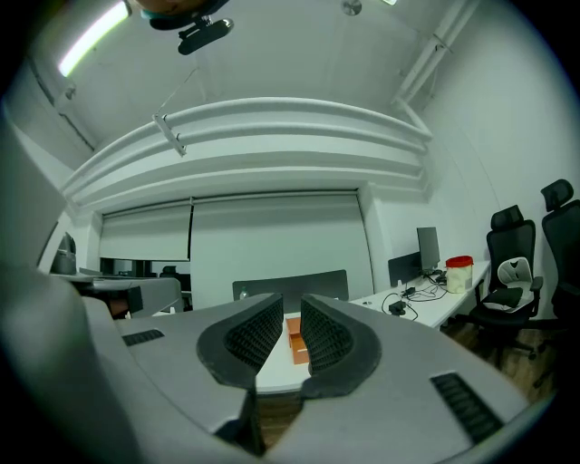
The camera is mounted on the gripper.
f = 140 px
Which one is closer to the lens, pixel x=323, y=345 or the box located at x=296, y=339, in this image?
It looks like pixel x=323, y=345 is nearer.

